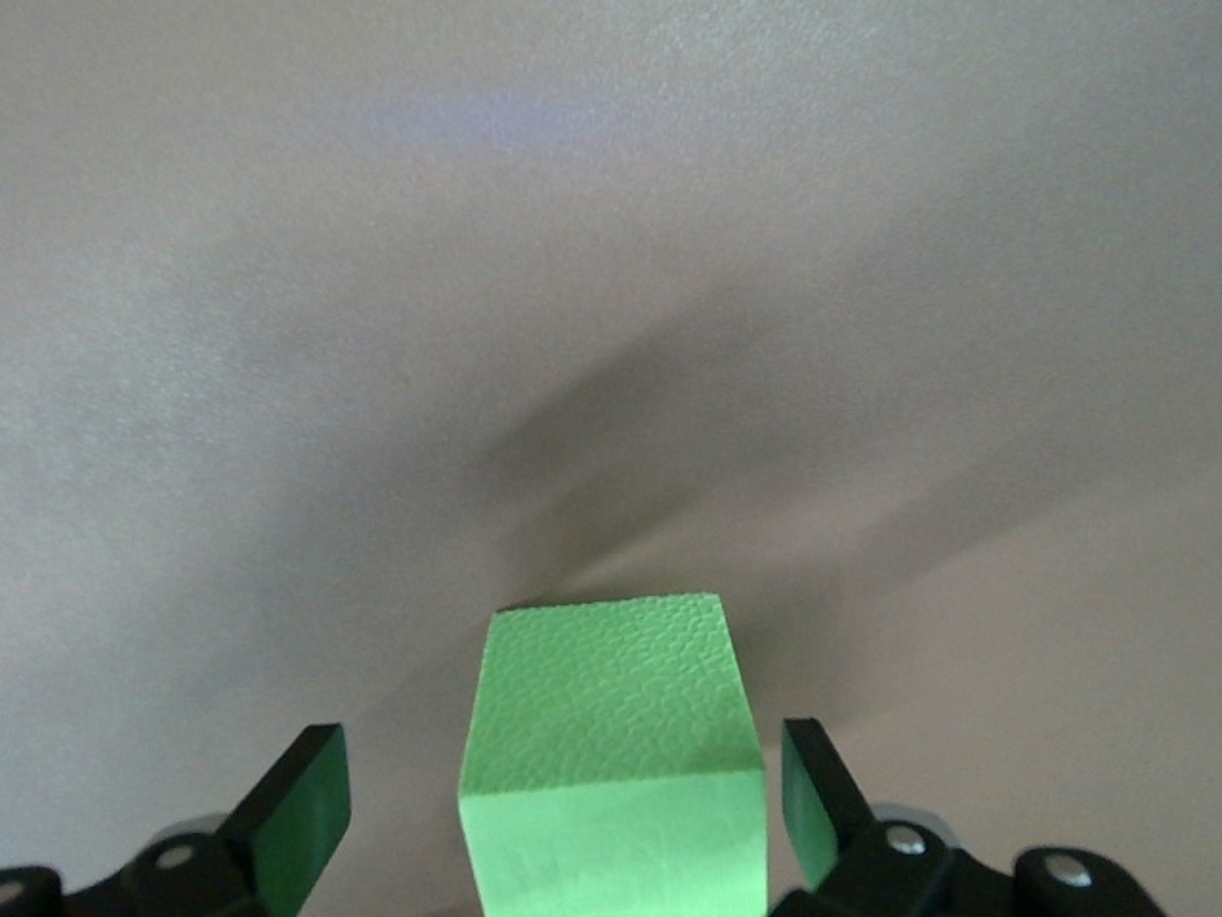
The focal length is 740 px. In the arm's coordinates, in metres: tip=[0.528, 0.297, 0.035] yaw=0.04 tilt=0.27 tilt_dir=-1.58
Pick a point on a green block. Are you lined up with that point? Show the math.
Green block: pixel (613, 782)
Spot straight below the gripper: (567, 730)
Gap right in the image: about 0.010 m
Gap up in the image: about 0.010 m (as if seen from straight overhead; perspective puts the point's pixel below the landing spot)
Image right, in the arm's axes = (cos(yaw), sin(yaw)) = (cos(0.04), sin(0.04)) = (0.999, 0.040)
Image up, in the arm's axes = (-sin(yaw), cos(yaw)) = (-0.040, 0.999)
Move = gap right * image right + gap up * image up = 0.010 * (0.999, 0.040) + 0.010 * (-0.040, 0.999) = (0.010, 0.010) m
Target = tip + move = (0.528, 0.297) + (0.010, 0.010) = (0.538, 0.307) m
Distance to move = sqrt(0.010^2 + 0.010^2) = 0.014 m
Lined up (within 0.02 m)? 0.014 < 0.02, so yes
